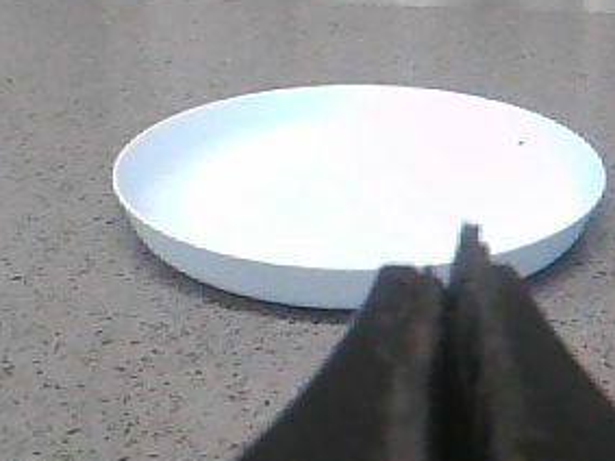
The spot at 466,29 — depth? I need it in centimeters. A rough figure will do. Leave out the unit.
68
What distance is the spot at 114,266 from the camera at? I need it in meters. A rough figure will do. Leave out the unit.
0.38
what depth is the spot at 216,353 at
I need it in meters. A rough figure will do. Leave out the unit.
0.33
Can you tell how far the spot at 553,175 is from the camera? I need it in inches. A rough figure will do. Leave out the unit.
17
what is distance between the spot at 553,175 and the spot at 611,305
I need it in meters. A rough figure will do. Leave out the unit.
0.09
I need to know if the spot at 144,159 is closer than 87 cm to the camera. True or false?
True
